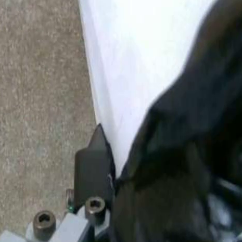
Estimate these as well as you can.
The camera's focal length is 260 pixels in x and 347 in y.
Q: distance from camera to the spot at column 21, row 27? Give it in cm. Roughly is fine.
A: 29
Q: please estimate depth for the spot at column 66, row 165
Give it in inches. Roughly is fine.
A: 13
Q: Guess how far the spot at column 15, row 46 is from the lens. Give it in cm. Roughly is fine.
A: 28
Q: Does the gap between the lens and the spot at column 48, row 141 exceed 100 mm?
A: Yes.
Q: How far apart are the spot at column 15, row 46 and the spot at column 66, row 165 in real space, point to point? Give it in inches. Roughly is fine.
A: 5
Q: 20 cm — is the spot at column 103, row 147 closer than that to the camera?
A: Yes.
